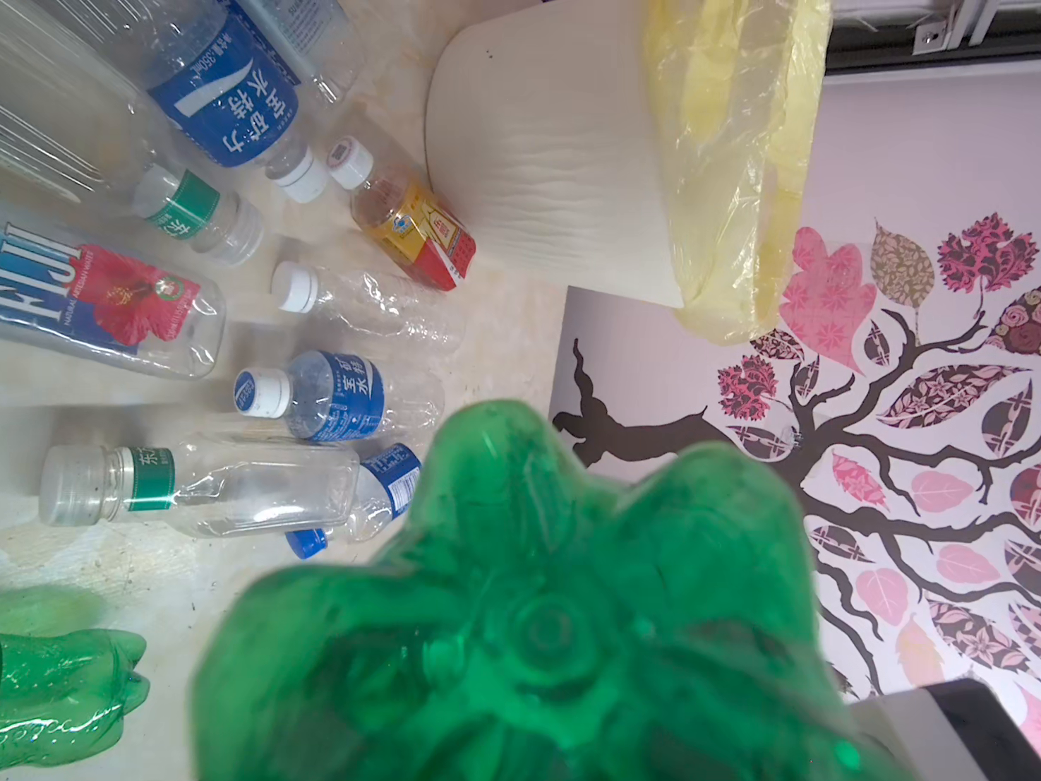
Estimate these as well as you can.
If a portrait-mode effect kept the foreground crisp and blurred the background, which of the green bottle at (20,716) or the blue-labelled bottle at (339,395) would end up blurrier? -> the blue-labelled bottle
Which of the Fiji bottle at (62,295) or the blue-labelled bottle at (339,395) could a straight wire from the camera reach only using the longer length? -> the blue-labelled bottle
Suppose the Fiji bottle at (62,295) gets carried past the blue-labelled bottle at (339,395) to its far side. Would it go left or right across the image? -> right
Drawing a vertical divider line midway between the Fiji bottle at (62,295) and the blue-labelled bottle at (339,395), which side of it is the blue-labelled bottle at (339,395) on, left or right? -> right
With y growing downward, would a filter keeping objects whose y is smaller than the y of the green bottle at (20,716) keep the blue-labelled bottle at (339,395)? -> yes
